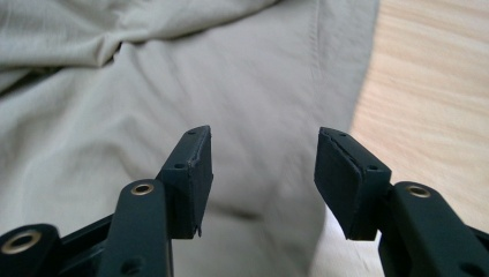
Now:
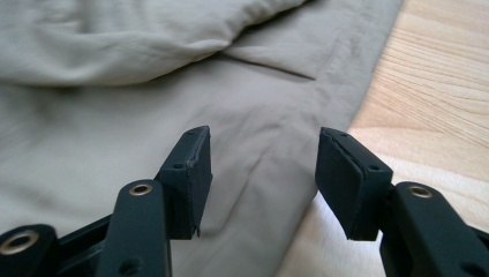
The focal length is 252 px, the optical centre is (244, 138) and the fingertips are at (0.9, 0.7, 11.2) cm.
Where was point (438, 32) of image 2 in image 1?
[412, 74]
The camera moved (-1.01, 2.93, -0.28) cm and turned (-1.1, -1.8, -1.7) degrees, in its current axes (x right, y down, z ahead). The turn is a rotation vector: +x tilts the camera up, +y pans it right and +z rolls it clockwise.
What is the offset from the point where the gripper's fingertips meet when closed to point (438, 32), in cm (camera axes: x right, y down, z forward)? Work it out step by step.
Match in image 1: (412, 74)
Lens distortion: small
Without the rotation = (412, 74) rotated by (1.1, 1.8, 1.7) degrees = (427, 73)
Disparity in y = 73 - 32 = 41 px
Pixels from centre = 73 - 138 = -65 px
Depth = (focal length * move down - pixels from centre * move ahead) / disparity = (252 * 2.93 - (-65) * (-0.28)) / 41 = (738.36 - 18.2) / 41 = 720.16 / 41 = 17.6 cm
Right of the camera ~ 13.8 cm
Down from the camera ~ -7.5 cm
From the fingertips = (right, down, depth) - fingertips = (13.8, -7.5, 17.6) - (0.9, 0.7, 11.2) = (12.9, -8.2, 6.4) cm
Would the fingertips close on that exact spot? no
